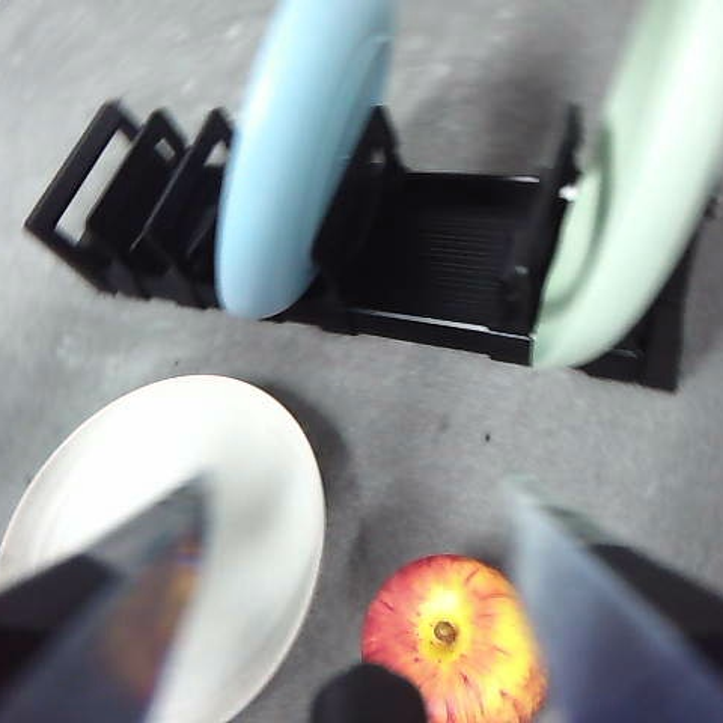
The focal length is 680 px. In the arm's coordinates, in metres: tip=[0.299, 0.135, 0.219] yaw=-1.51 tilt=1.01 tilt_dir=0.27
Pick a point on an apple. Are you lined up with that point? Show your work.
Apple: at (452, 640)
Spot straight below the gripper: (477, 649)
Error right in the image ≈ -0.010 m
Error up in the image ≈ 0.005 m
Image right, in the arm's axes = (cos(yaw), sin(yaw)) = (cos(-1.51), sin(-1.51)) = (0.061, -0.998)
Image up, in the arm's axes = (-sin(yaw), cos(yaw)) = (0.998, 0.061)
Move = error right × image right + error up × image up = -0.010 × (0.061, -0.998) + 0.005 × (0.998, 0.061) = (0.004, 0.010) m
Target = tip + move = (0.299, 0.135) + (0.004, 0.010) = (0.303, 0.145) m
Length of the move = √(0.004² + 0.010²) = 0.011 m
Lined up (within 0.02 m)? 0.011 < 0.02, so yes
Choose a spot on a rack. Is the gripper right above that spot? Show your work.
Rack: at (452, 256)
Spot straight below the gripper: (477, 649)
Error right in the image ≈ 0.001 m
Error up in the image ≈ 0.229 m
Image right, in the arm's axes = (cos(yaw), sin(yaw)) = (cos(-1.51), sin(-1.51)) = (0.061, -0.998)
Image up, in the arm's axes = (-sin(yaw), cos(yaw)) = (0.998, 0.061)
Move = error right × image right + error up × image up = 0.001 × (0.061, -0.998) + 0.229 × (0.998, 0.061) = (0.229, 0.013) m
Target = tip + move = (0.299, 0.135) + (0.229, 0.013) = (0.528, 0.148) m
Length of the move = √(0.229² + 0.013²) = 0.229 m
Lined up (within 0.02 m)? 0.229 ≥ 0.02, so no
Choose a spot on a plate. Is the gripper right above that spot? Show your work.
Plate: at (234, 467)
Spot straight below the gripper: (477, 649)
Error right in the image ≈ -0.137 m
Error up in the image ≈ 0.116 m
Image right, in the arm's axes = (cos(yaw), sin(yaw)) = (cos(-1.51), sin(-1.51)) = (0.061, -0.998)
Image up, in the arm's axes = (-sin(yaw), cos(yaw)) = (0.998, 0.061)
Move = error right × image right + error up × image up = -0.137 × (0.061, -0.998) + 0.116 × (0.998, 0.061) = (0.107, 0.144) m
Target = tip + move = (0.299, 0.135) + (0.107, 0.144) = (0.406, 0.279) m
Length of the move = √(0.107² + 0.144²) = 0.179 m
Lined up (within 0.02 m)? 0.179 ≥ 0.02, so no
